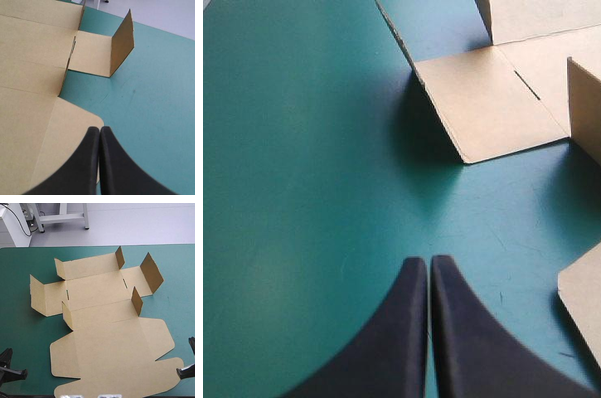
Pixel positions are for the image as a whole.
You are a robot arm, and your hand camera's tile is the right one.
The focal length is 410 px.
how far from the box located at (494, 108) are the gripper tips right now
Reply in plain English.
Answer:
The box located at (494, 108) lies roughly 13.1 inches from the fingertips.
